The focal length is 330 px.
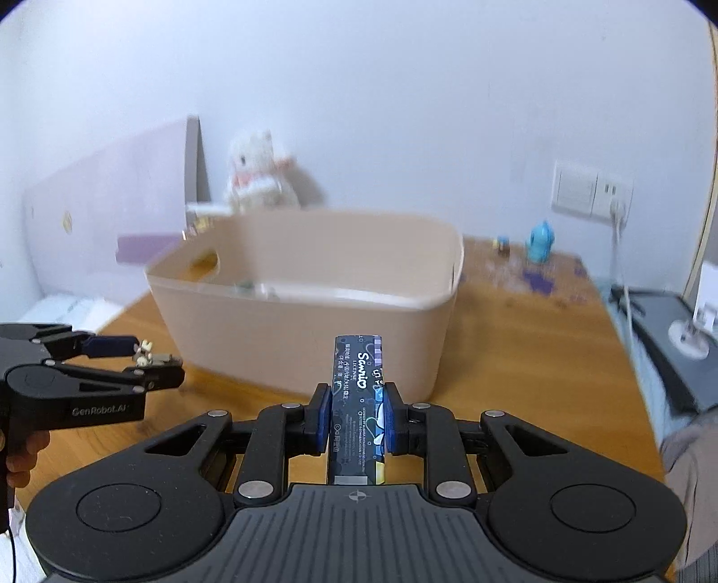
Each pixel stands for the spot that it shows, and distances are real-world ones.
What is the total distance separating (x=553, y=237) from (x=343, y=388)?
540mm

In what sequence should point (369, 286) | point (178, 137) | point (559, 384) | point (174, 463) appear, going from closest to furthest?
point (174, 463) → point (559, 384) → point (369, 286) → point (178, 137)

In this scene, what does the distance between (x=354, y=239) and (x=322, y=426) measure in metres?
0.332

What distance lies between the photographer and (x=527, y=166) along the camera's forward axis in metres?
0.518

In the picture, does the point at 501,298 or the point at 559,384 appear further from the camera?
the point at 501,298

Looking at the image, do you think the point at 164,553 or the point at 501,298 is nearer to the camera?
the point at 164,553

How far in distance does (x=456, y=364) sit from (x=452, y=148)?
16.71 inches

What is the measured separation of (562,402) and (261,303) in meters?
0.290

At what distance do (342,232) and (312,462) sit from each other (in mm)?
271

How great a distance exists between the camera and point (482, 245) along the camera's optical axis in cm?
59.1

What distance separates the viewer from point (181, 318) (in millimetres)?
280

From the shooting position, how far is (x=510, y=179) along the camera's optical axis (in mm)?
543

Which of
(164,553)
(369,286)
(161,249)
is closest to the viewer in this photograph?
(164,553)

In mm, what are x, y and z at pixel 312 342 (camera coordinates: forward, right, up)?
(245, -32, -20)

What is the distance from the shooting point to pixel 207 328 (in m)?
0.273

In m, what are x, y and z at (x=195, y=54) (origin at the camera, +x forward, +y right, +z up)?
(0.555, -0.388, 0.631)

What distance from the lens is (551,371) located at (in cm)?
31.6

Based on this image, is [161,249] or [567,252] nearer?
[567,252]

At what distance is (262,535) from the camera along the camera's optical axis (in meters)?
0.045

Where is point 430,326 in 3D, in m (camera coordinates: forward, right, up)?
(0.225, 0.051, -0.008)

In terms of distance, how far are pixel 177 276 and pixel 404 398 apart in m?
0.274

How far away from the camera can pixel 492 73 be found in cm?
44.3

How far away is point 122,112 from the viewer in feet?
2.274
